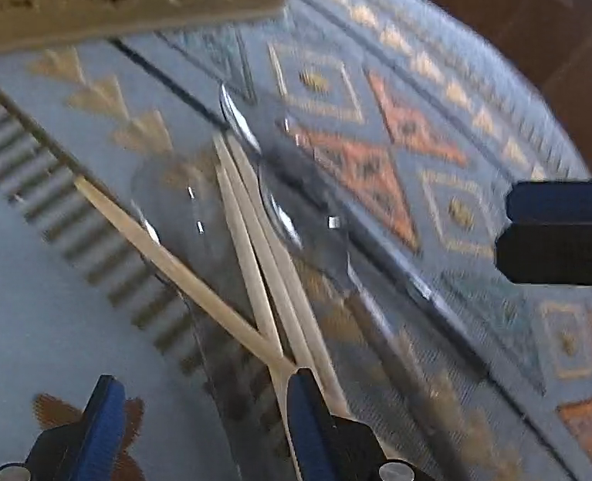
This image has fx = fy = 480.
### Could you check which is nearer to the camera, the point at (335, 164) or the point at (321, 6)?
the point at (335, 164)

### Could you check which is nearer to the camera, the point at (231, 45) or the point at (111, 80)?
the point at (111, 80)

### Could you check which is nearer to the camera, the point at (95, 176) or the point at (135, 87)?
the point at (95, 176)

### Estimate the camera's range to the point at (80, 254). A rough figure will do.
around 6 in

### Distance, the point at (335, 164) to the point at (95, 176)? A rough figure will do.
around 4 in

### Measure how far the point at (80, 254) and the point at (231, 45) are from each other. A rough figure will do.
around 5 in

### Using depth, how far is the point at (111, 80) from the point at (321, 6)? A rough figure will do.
around 6 in

